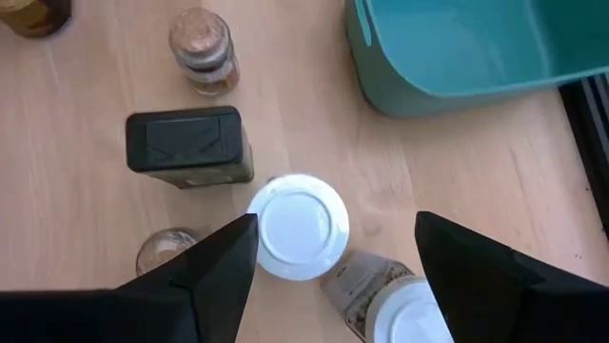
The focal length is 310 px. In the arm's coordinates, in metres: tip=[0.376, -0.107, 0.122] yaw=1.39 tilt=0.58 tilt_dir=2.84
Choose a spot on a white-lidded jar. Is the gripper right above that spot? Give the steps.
White-lidded jar: at (297, 204)
Where the gripper would land: (328, 227)
Offset right in the image ≈ -0.013 m
Offset up in the image ≈ 0.010 m
Image right, in the arm's axes = (cos(yaw), sin(yaw)) = (cos(1.39), sin(1.39)) = (0.180, 0.984)
Image up, in the arm's axes = (-sin(yaw), cos(yaw)) = (-0.984, 0.180)
Move = offset right * image right + offset up * image up = -0.013 * (0.180, 0.984) + 0.010 * (-0.984, 0.180) = (-0.012, -0.011) m
Goal = tip + move = (0.376, -0.107) + (-0.012, -0.011) = (0.364, -0.118) m
Distance to move = sqrt((-0.012)^2 + (-0.011)^2) = 0.016 m
Lined up (within 0.02 m)? 0.016 < 0.02, so yes
